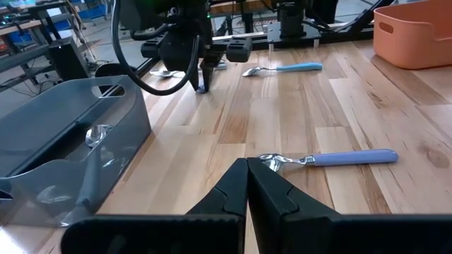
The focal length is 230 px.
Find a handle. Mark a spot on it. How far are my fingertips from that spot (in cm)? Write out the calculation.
Where the fingertips would meet: at (248, 169), depth ~ 11.0 cm
Handle: at (378, 155), depth ~ 23.5 cm
Forward = object depth - fingertip depth = 23.5 - 11.0 = 12.5 cm
Right of the fingertips ~ 14.6 cm
Down from the fingertips ~ 0.8 cm
Total distance = sqrt(forward**2 + right**2 + down**2) = sqrt(12.5**2 + 14.6**2 + 0.8**2) = 19.2 cm
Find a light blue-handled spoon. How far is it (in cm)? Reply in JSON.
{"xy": [306, 66], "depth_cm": 44.2}
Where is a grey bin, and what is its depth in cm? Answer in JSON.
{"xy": [60, 175], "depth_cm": 19.6}
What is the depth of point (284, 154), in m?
0.27
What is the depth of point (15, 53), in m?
3.13
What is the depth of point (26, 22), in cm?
327.7
